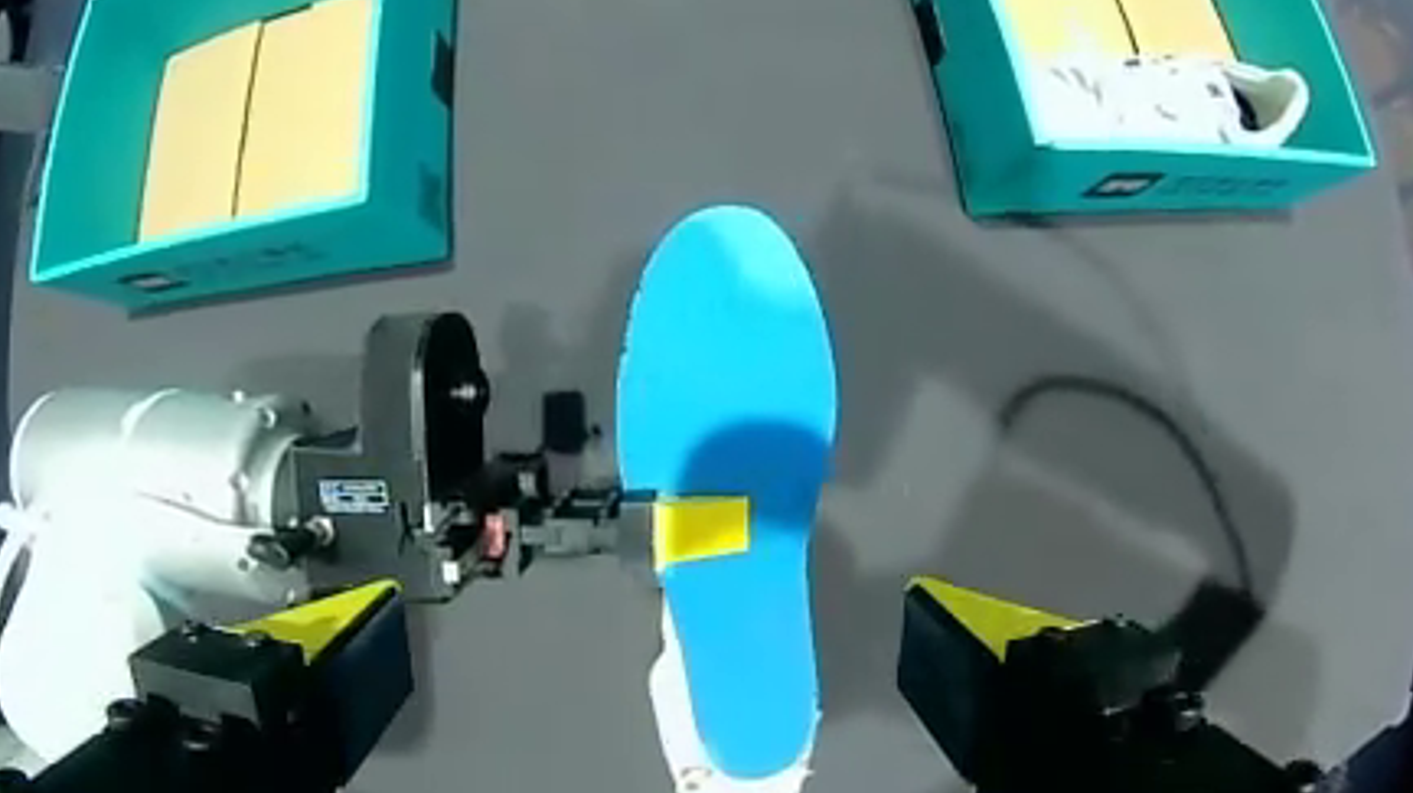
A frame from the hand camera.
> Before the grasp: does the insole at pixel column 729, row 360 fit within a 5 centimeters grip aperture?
no
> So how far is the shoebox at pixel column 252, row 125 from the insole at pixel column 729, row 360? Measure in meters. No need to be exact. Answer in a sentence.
The vector from the shoebox at pixel column 252, row 125 to the insole at pixel column 729, row 360 has a length of 0.54 meters.
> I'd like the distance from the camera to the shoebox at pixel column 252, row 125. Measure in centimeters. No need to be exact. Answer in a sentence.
In camera coordinates, the shoebox at pixel column 252, row 125 has a depth of 56 centimeters.
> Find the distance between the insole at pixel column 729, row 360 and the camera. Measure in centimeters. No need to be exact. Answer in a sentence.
From where the picture was taken, the insole at pixel column 729, row 360 is about 27 centimeters away.
